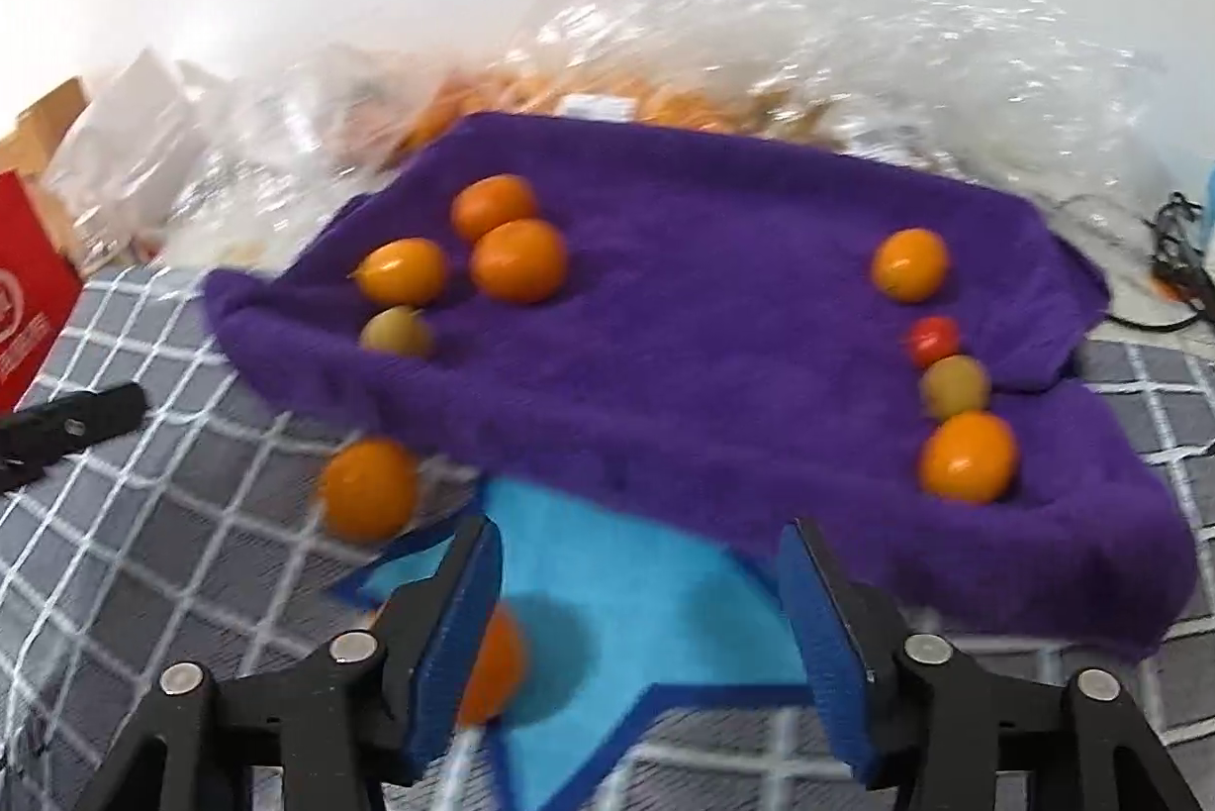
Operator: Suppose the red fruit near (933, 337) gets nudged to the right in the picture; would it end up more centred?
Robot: no
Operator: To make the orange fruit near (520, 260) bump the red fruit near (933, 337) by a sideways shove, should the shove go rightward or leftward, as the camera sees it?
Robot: rightward
